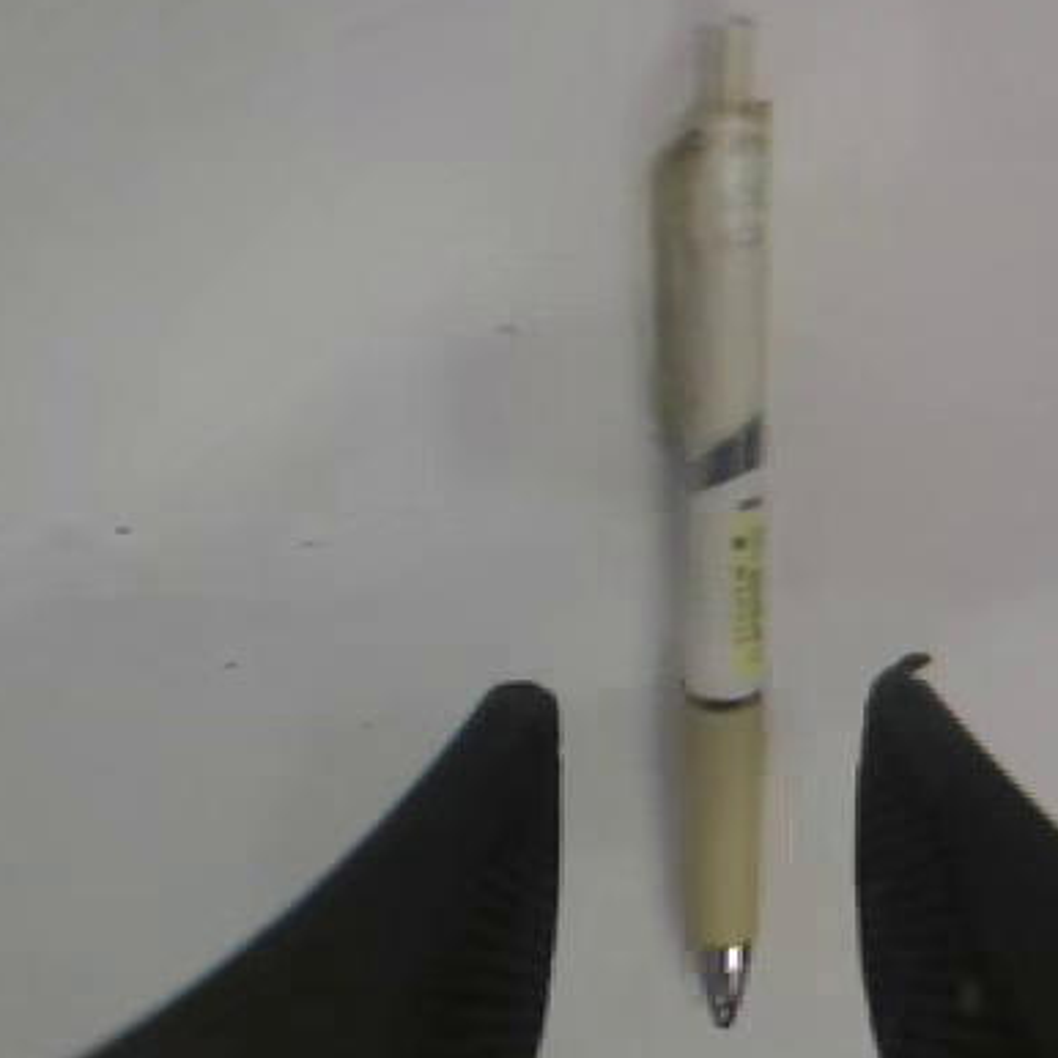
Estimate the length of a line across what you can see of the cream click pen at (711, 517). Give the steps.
True size ≈ 14.3 cm
Edge pixels: (711, 20), (711, 1012)
Size in pixels = 1012 - 20 = 992 px
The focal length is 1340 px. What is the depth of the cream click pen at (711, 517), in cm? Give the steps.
Distance from the camera = focal length * true size / size in pixels = 1340 * 14.3 / 992 = 19.3 cm
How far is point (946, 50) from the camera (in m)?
0.18
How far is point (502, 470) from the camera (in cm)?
18.7
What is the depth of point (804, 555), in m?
0.19
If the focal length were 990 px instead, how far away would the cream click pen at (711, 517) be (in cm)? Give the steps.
Distance from the camera = focal length * true size / size in pixels = 990 * 14.3 / 992 = 14.3 cm
